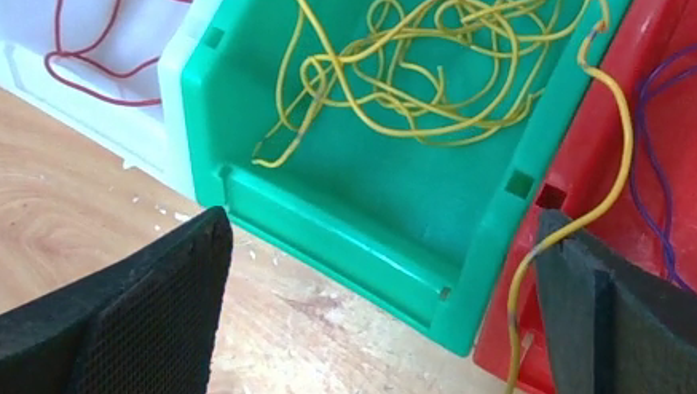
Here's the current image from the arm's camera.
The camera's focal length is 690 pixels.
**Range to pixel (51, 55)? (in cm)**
31 cm.

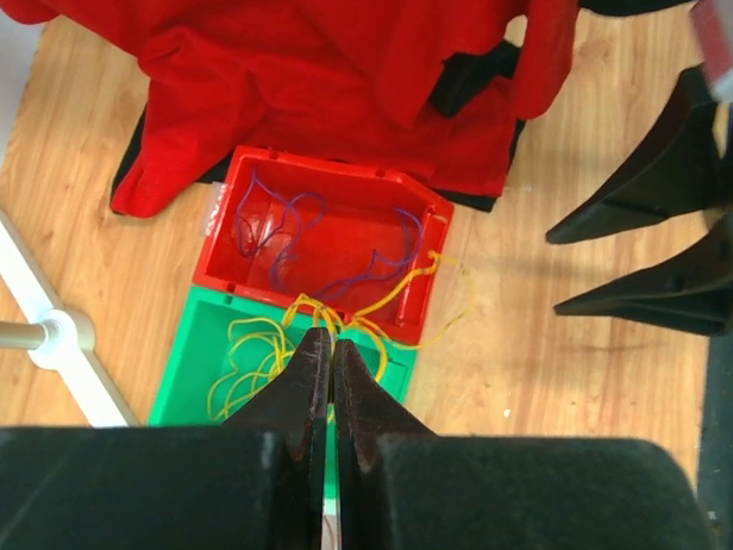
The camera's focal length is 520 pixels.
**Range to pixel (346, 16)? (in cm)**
42 cm.

